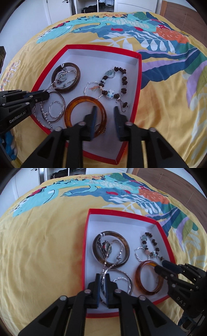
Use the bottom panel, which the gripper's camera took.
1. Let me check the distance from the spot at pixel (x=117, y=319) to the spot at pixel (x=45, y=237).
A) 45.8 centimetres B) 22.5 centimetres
B)
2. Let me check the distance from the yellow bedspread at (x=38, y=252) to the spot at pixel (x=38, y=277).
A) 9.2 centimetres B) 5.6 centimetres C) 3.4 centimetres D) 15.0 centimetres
B)
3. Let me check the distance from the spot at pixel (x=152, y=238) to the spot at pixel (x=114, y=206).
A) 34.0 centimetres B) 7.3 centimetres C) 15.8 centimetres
C)
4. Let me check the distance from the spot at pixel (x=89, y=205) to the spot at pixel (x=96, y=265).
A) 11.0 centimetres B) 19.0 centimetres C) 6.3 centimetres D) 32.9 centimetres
B)
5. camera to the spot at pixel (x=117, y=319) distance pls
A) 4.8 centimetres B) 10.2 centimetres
B)
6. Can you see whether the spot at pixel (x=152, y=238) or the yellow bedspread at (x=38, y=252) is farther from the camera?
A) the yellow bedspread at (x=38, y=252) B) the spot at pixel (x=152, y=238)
B)
